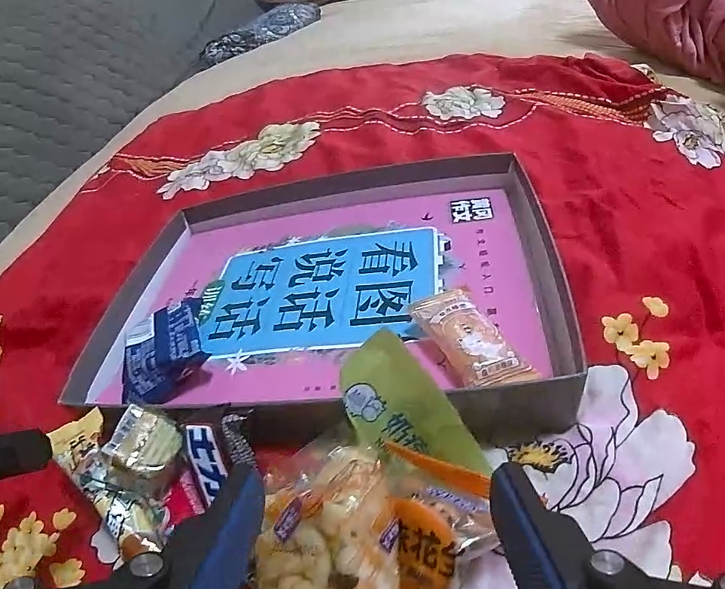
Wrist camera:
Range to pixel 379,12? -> roughly 117 centimetres
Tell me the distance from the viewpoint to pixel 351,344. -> roughly 26 centimetres
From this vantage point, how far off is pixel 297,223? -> roughly 38 centimetres
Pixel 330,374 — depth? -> roughly 25 centimetres
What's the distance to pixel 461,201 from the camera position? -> roughly 35 centimetres
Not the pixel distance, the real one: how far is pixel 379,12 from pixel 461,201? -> roughly 111 centimetres
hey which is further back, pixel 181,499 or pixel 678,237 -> pixel 678,237
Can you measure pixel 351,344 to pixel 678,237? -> roughly 23 centimetres
